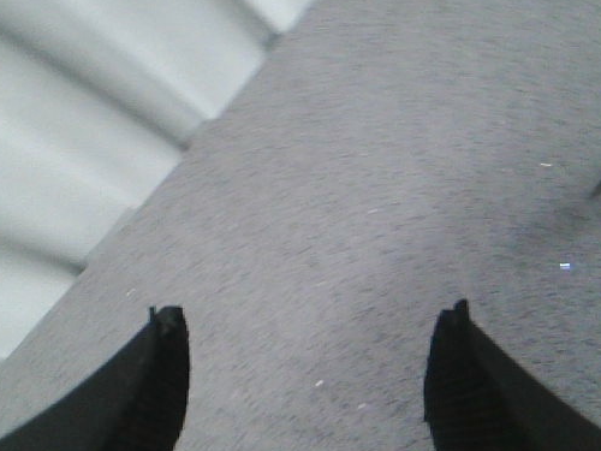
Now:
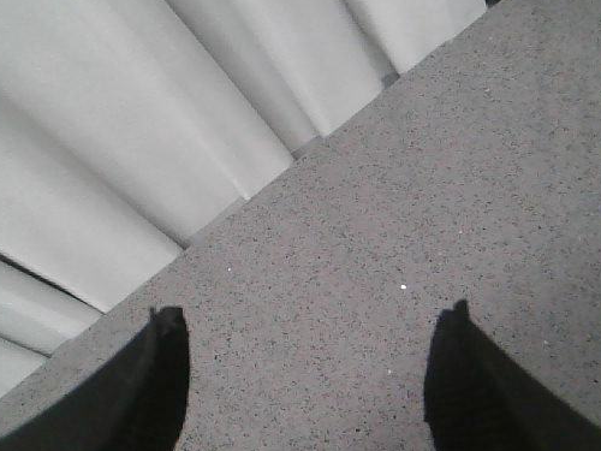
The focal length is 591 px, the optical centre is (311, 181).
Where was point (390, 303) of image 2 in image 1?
[309, 305]
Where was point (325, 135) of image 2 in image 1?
[211, 118]
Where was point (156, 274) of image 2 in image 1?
[51, 313]
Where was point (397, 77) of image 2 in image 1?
[276, 39]
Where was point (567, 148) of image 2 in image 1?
[471, 96]
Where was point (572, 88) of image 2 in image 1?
[467, 25]
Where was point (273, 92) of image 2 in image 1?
[137, 84]
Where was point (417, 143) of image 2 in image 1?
[312, 114]
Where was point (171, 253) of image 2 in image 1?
[64, 282]
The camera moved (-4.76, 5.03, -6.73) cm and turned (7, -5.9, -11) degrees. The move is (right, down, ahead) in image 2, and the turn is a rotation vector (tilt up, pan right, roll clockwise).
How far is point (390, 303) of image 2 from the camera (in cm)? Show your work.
Same point in image 1: (309, 305)
Lens distortion: small
Corrected for the turn = (309, 305) rotated by (-7, 5.9, 11) degrees = (339, 386)
Shift in y = 386 - 303 = 83 px
Pixels from centre = 386 - 181 = 205 px
Depth = (focal length · move down - pixels from centre · move ahead) / shift = (591 · 5.03 - 205 · (-6.73)) / 83 = (2972.73 - (-1379.65)) / 83 = 4352.38 / 83 = 52.4 cm
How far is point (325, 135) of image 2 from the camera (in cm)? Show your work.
Same point in image 1: (211, 118)
Lens distortion: small
Corrected for the turn = (211, 118) rotated by (-7, 5.9, 11) degrees = (280, 179)
Shift in x = 280 - 325 = -45 px
Pixels from centre = 280 - 311 = -31 px
Depth = (focal length · move right - pixels from centre · move ahead) / shift = (591 · (-4.76) - (-31) · (-6.73)) / (-45) = (-2813.16 - 208.63) / (-45) = -3021.79 / (-45) = 67.2 cm
